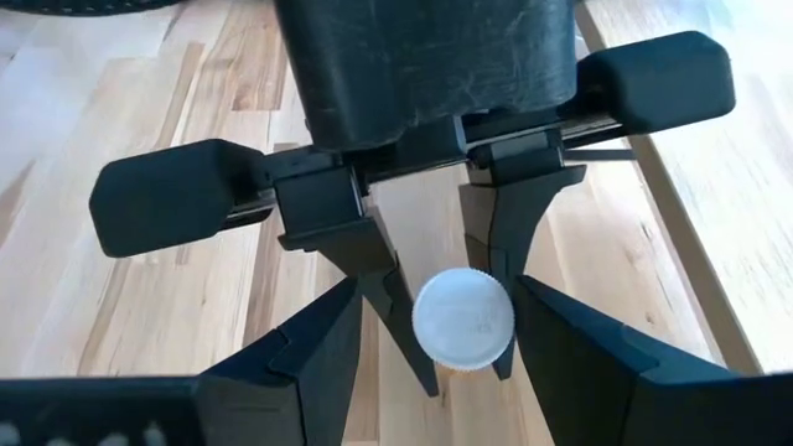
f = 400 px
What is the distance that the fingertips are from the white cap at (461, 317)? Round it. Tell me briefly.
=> Something like 1 cm.
